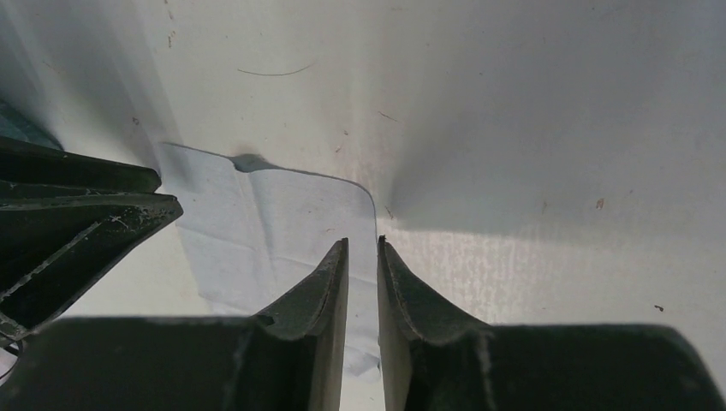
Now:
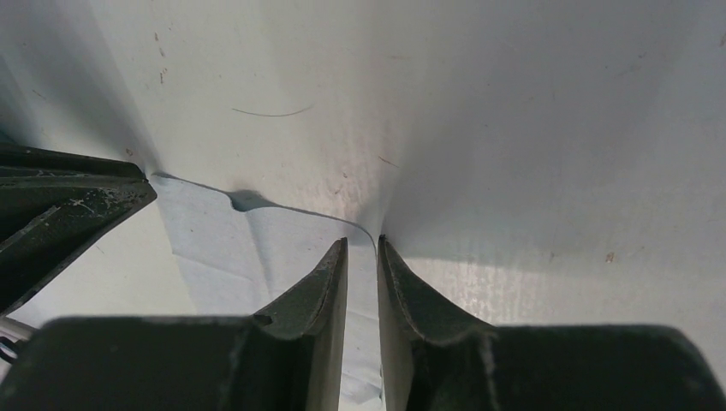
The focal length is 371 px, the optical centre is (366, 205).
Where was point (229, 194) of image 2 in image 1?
[232, 159]
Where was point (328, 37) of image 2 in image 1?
out of view
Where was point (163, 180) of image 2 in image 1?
[168, 148]
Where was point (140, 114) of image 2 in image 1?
[148, 80]
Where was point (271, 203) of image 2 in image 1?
[273, 165]
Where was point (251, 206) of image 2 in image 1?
[253, 168]
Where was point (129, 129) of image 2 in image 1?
[136, 97]
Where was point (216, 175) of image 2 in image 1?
[220, 139]
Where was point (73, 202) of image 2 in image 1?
moved
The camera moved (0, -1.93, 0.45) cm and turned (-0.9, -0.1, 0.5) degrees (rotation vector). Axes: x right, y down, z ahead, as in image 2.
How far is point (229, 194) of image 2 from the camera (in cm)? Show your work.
Match in image 1: (232, 159)
Lens distortion: small
Corrected for the turn = (232, 159) rotated by (0.9, 0.1, -0.5) degrees = (232, 154)
Shift in y = 154 − 194 = -40 px
Pixels from centre = 154 − 205 = -51 px
Depth = (focal length × move down − pixels from centre × move ahead) / shift = (371 × (-1.93) − (-51) × 0.45) / (-40) = (-716.03 − (-22.95)) / (-40) = -693.08 / (-40) = 17.3 cm
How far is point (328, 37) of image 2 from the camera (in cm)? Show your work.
Match in image 1: out of view, so can't triangulate
Estimated depth ≈ 11.6 cm
